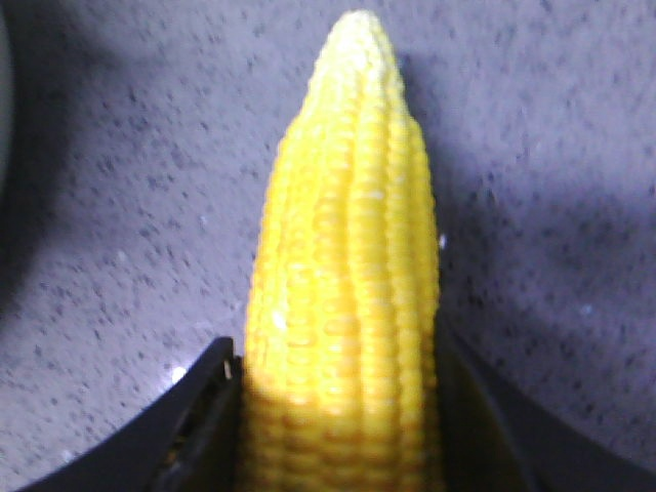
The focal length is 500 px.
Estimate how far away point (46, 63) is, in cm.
20.1
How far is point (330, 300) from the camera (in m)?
0.10
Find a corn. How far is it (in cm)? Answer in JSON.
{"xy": [349, 277], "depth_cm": 9.9}
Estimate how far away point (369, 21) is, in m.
0.13
